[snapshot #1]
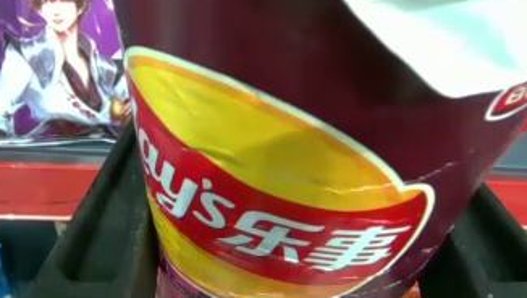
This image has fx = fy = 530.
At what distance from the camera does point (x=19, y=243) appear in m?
about 0.630 m
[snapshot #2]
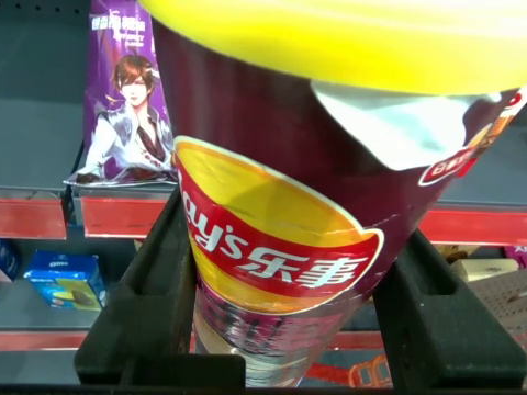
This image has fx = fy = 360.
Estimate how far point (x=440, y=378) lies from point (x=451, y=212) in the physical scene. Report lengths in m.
about 0.363 m
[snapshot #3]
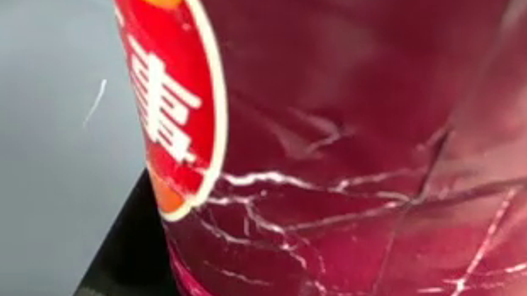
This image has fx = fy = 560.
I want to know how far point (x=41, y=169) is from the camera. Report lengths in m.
about 0.230 m
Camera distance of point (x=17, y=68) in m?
about 0.267 m
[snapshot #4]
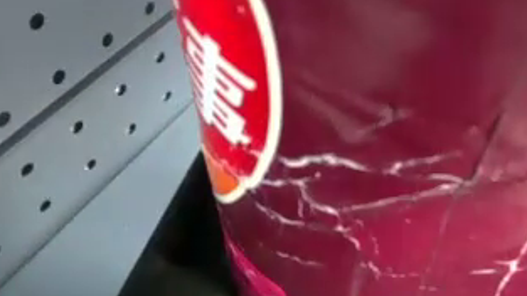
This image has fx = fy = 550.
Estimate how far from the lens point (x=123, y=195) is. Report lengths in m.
about 0.243 m
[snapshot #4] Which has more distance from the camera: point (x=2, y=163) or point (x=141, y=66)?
point (x=141, y=66)
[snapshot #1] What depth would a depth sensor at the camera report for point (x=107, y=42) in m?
about 0.301 m
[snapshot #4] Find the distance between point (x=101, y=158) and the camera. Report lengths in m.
about 0.238 m
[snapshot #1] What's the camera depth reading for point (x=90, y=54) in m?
about 0.301 m
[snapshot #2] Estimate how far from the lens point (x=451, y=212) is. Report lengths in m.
about 0.389 m
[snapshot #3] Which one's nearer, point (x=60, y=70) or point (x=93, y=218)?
point (x=93, y=218)
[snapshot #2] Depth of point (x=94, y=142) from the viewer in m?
about 0.302 m
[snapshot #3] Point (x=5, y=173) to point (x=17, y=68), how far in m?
about 0.065 m
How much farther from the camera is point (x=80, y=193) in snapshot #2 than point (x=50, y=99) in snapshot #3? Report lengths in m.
0.069 m
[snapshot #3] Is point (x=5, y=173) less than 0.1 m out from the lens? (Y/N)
N
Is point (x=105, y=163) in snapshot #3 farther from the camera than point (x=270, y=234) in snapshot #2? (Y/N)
Y
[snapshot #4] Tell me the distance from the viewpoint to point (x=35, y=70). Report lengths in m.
about 0.191 m
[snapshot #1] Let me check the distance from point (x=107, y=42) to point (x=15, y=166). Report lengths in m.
about 0.103 m
